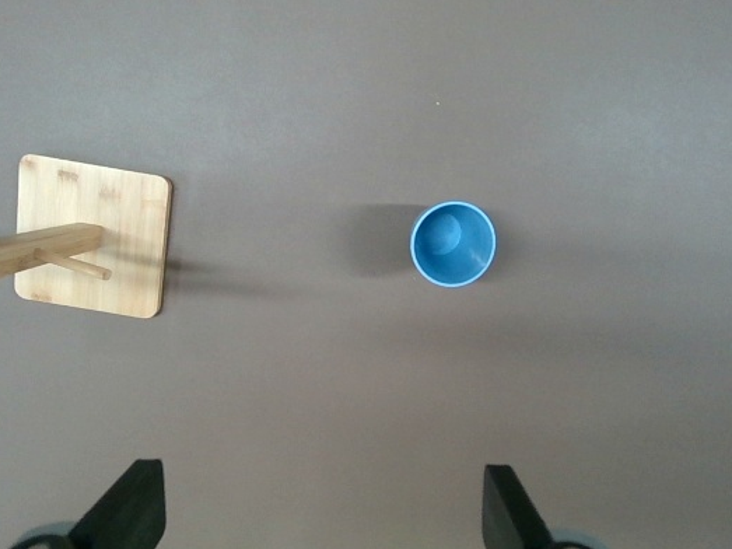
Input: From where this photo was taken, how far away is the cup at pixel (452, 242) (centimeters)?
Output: 60.4 centimeters.
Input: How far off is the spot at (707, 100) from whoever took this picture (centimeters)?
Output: 58.7 centimeters.
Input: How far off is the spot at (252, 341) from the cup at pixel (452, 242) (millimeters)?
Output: 254 millimeters.
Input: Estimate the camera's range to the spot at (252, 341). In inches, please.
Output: 24.6 inches.
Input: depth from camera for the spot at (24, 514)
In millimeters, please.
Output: 658 millimeters.
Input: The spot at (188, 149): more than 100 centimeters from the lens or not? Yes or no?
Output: No.
